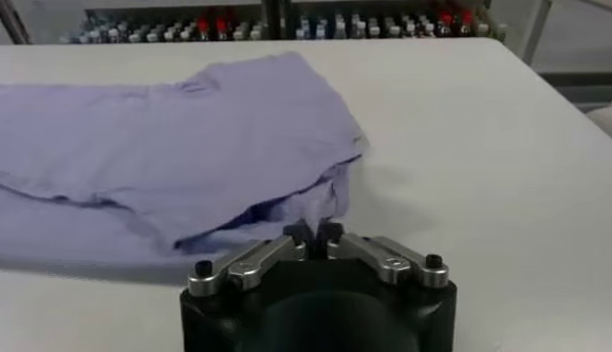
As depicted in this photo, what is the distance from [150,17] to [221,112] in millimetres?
1475

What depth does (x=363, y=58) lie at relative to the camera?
0.566 meters

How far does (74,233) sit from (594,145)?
501 mm

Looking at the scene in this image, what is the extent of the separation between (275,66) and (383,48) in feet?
0.656

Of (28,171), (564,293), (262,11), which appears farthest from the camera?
(262,11)

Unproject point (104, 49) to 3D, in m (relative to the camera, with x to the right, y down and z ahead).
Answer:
(-0.374, -0.235, 0.661)

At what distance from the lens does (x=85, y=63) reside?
606 millimetres

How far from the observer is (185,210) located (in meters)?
0.286

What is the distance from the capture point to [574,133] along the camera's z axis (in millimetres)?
372

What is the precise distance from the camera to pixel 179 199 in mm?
303

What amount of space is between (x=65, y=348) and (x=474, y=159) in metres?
0.367

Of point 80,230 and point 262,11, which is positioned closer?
point 80,230

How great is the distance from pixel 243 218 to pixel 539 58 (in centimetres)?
236.4

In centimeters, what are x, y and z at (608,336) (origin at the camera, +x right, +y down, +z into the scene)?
(18.4, 9.8, 20.4)

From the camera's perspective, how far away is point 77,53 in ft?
2.135

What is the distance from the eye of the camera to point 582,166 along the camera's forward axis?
0.328m

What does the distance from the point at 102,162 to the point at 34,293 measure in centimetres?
14.4

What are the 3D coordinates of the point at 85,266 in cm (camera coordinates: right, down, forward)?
(-16.4, 6.8, 26.6)

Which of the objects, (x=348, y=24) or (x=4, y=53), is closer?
(x=4, y=53)

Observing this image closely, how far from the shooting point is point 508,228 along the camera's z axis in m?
0.275

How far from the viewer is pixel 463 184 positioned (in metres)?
0.319

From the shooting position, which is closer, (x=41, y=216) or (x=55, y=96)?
(x=41, y=216)

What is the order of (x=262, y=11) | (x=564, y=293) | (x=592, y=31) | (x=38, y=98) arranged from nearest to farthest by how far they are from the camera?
(x=564, y=293)
(x=38, y=98)
(x=262, y=11)
(x=592, y=31)
